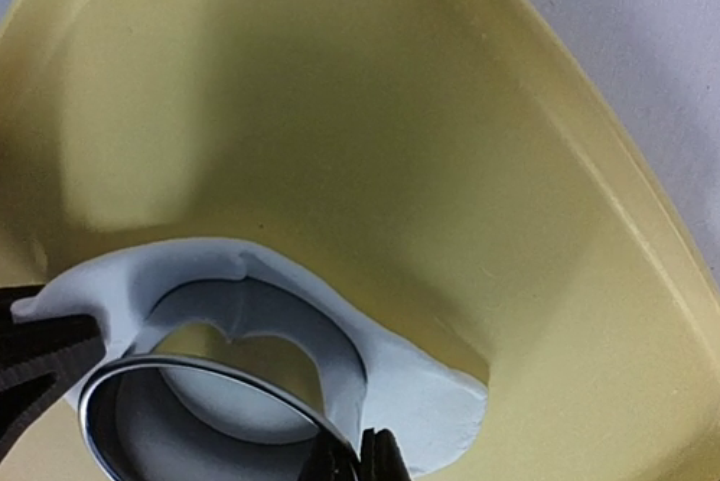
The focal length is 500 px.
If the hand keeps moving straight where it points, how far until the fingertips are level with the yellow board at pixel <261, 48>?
~1.3in.
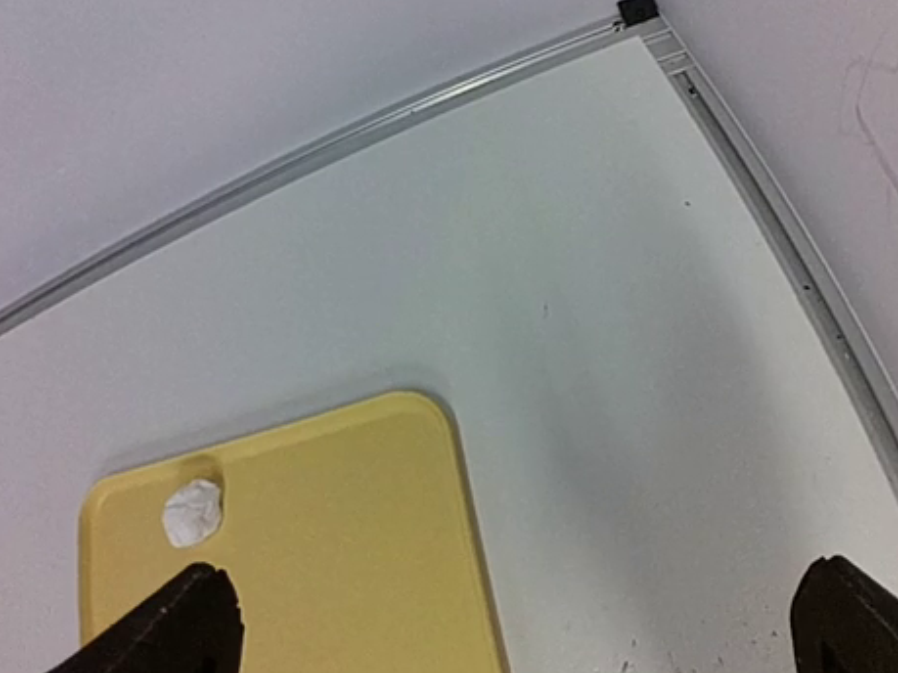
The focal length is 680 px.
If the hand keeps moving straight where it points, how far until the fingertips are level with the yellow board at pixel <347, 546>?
~7.3in.
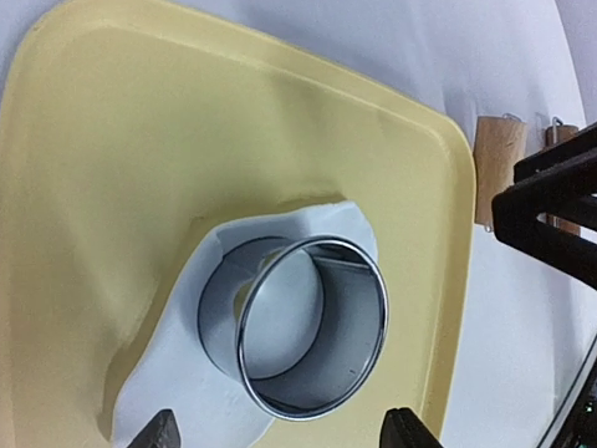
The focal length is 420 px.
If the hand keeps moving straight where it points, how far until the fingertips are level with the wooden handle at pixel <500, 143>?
~5.7in.
